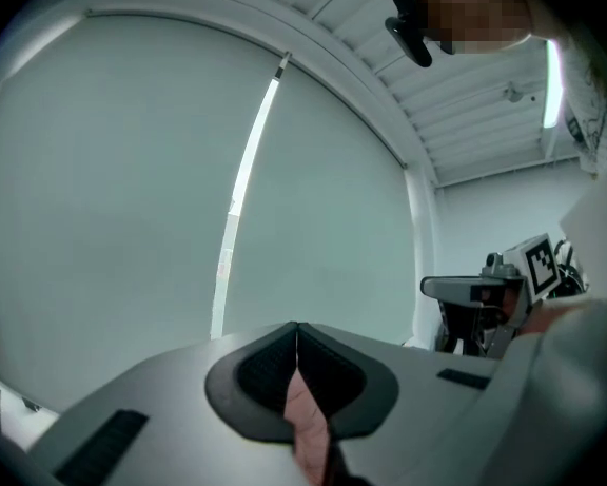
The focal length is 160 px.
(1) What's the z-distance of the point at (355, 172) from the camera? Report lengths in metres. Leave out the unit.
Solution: 1.013
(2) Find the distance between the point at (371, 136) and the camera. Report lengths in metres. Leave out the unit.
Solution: 1.346
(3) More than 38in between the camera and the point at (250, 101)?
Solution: no
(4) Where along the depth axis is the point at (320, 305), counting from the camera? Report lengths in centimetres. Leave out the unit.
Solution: 68.0
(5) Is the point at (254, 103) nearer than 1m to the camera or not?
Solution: yes
